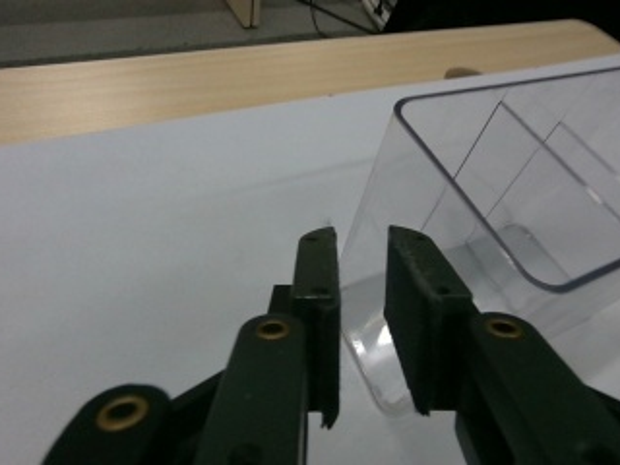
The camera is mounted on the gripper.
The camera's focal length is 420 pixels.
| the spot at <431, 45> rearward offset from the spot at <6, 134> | 14.0 centimeters |
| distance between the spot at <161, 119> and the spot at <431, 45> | 25.7 centimeters |
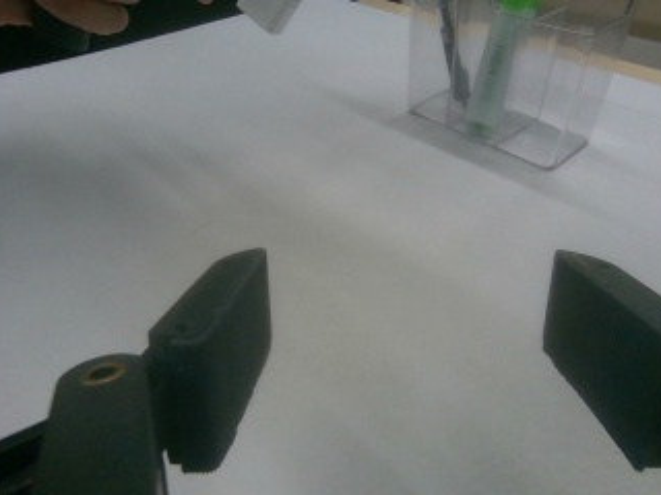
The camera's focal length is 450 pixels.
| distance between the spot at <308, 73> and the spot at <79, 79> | 21.3 centimeters |
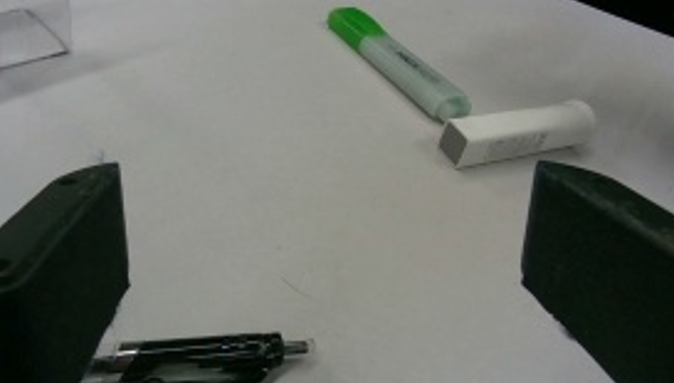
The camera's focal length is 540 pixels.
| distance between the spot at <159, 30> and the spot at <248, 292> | 19.5 centimeters |
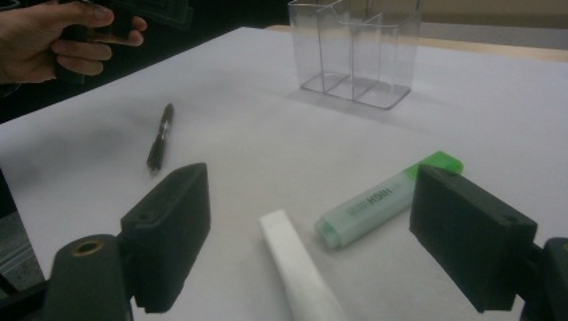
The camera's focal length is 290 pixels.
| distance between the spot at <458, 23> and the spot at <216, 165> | 160.6 centimeters |
